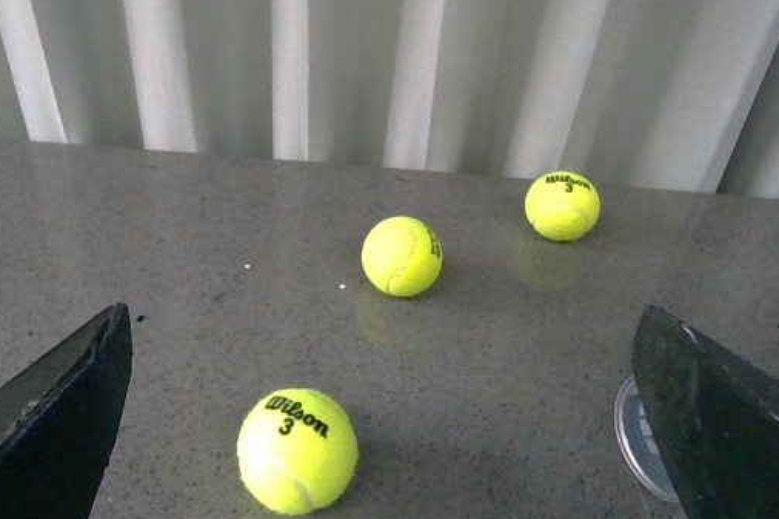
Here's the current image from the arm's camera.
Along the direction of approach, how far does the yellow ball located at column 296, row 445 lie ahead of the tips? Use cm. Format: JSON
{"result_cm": 13.7}
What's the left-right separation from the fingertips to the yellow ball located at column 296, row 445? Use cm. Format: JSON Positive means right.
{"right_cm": -2.2}
